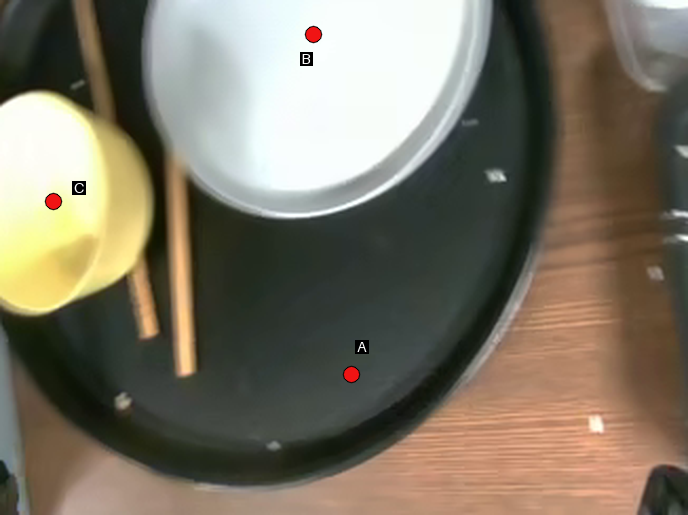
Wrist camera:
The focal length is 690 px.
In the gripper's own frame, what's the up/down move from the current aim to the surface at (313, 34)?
Approximately 2.3 centimetres up.
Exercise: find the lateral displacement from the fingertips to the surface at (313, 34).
About 0.7 centimetres to the left, I think.
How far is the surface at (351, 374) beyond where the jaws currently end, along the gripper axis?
I'd say 22.2 centimetres.
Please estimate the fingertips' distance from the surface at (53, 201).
Roughly 37.6 centimetres.
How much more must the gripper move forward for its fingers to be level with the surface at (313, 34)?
30.3 centimetres ahead.
